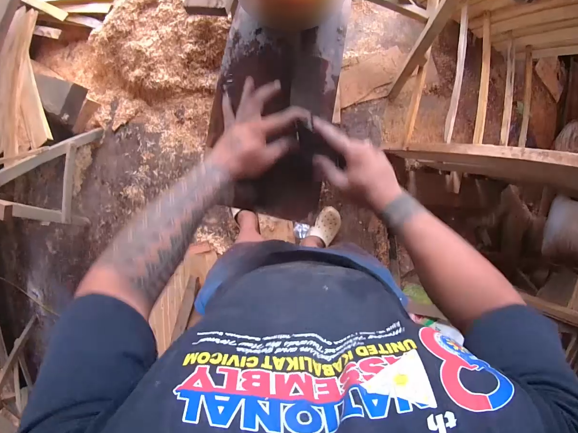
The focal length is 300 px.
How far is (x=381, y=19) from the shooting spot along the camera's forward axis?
55.30 inches

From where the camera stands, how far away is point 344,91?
1.431 meters

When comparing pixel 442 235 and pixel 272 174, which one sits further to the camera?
pixel 272 174

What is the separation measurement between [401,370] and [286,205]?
38.3 cm

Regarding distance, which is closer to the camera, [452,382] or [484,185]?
[452,382]

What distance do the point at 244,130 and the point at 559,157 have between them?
77.7cm

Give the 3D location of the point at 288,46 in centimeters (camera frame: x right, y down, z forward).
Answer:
(-0.6, -32.5, 50.0)

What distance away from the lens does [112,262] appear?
31.1cm

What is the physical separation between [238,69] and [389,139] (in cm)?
116.5

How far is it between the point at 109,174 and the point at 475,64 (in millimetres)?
2446

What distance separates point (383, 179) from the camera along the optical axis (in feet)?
1.471

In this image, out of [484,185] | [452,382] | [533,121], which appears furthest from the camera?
[533,121]

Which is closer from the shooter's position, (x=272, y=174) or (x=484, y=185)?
(x=272, y=174)

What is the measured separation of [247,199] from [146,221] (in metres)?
0.214

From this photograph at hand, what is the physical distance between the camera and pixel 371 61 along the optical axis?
143.1 centimetres

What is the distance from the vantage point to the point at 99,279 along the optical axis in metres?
0.301

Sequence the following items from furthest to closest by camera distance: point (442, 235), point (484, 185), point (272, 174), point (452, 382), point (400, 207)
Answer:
point (484, 185) > point (272, 174) > point (400, 207) > point (442, 235) > point (452, 382)

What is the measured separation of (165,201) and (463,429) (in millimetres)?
418

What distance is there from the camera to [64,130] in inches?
48.07

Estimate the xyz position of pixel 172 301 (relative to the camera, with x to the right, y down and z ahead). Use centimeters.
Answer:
(-41.0, 29.7, 95.2)

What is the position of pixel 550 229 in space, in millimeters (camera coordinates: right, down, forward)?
(2029, 105, 1632)

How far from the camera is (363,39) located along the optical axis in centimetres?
141.5

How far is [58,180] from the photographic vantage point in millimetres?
1441
